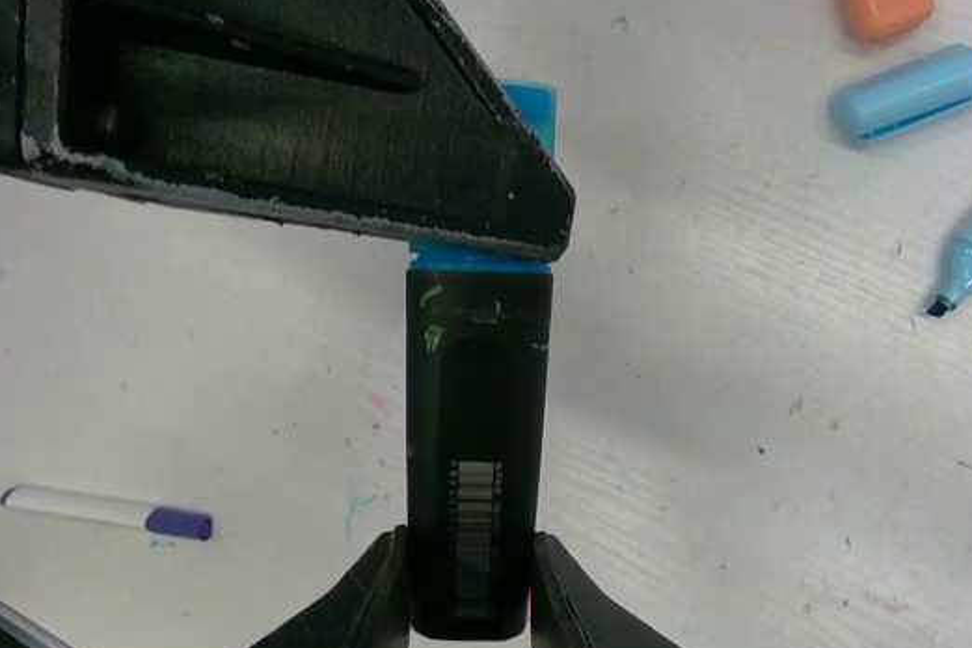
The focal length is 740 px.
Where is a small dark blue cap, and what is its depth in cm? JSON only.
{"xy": [166, 520], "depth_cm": 35.3}
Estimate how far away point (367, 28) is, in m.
0.115
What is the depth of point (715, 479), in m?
0.286
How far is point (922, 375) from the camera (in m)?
0.262
